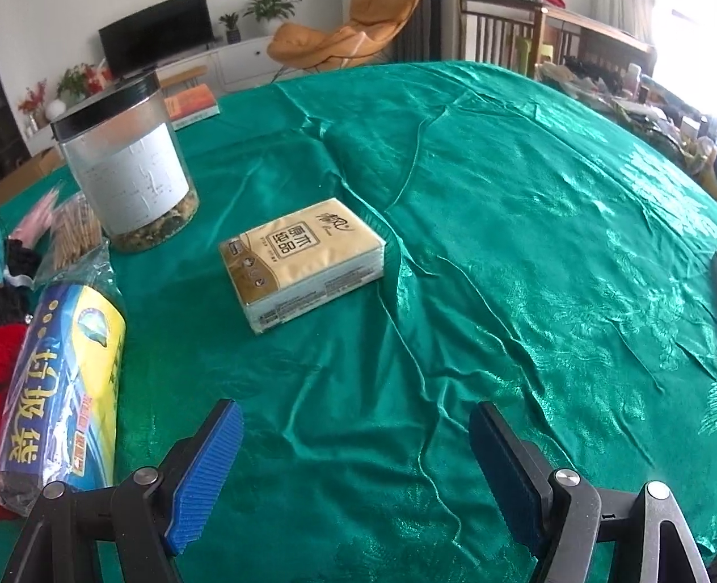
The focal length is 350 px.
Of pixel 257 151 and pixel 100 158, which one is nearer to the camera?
pixel 100 158

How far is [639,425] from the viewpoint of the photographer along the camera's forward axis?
0.374ft

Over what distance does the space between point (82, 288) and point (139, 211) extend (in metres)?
0.09

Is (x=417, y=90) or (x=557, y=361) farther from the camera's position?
(x=417, y=90)

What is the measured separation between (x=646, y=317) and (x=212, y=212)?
0.30 metres

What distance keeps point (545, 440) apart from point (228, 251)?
170 mm

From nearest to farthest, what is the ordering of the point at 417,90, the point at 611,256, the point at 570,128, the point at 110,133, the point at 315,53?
the point at 110,133 → the point at 611,256 → the point at 570,128 → the point at 417,90 → the point at 315,53

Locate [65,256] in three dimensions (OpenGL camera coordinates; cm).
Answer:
(-23.4, 3.2, -20.8)

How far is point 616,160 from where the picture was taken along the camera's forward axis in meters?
0.28

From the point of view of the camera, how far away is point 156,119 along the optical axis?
17.8 centimetres

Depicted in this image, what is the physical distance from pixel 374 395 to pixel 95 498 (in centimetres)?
10.9

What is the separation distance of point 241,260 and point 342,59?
5.785ft

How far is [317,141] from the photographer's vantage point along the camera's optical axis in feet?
0.97

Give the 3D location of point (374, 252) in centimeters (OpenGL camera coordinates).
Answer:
(0.7, 1.8, -16.4)

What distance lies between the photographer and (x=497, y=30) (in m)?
1.56

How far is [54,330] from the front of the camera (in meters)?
0.10

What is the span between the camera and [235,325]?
168 millimetres

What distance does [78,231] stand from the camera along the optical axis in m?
0.22

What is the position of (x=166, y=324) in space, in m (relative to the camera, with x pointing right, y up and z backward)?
(-0.105, -0.017, -0.171)

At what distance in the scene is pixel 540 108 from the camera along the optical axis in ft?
1.23

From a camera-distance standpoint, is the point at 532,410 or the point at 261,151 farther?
the point at 261,151

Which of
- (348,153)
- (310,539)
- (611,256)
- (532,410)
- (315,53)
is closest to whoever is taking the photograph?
(310,539)

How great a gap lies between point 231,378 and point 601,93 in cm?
92.7
